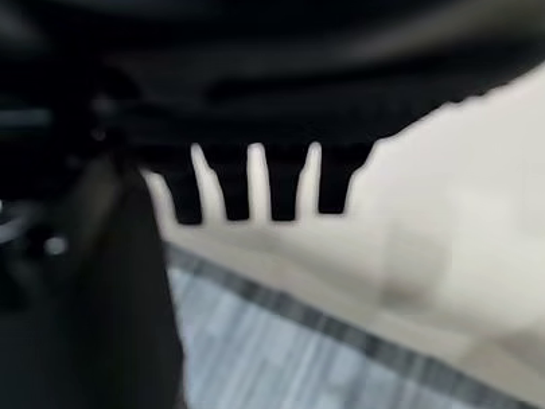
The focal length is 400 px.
How far is the point at (105, 215) from me, looking through this camera?
Answer: 66 mm
What is the distance between the point at (115, 236) and the point at (12, 386), measured point to point?
Answer: 27 mm
Depth reading at the point at (115, 236)?
Answer: 68 mm
Could you estimate how far the point at (101, 291) is from the camera?
Answer: 66 mm
What distance is the point at (12, 386) from the camera at?
Answer: 62 mm
How far away from the viewer does the point at (403, 108) sit?
Answer: 65 mm
